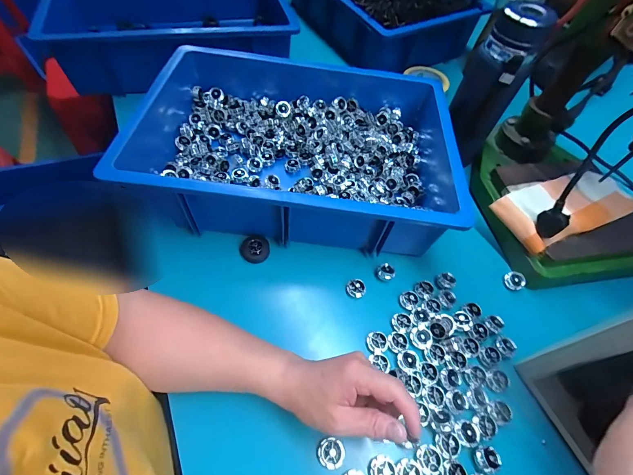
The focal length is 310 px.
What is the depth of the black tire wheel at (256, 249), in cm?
42.8
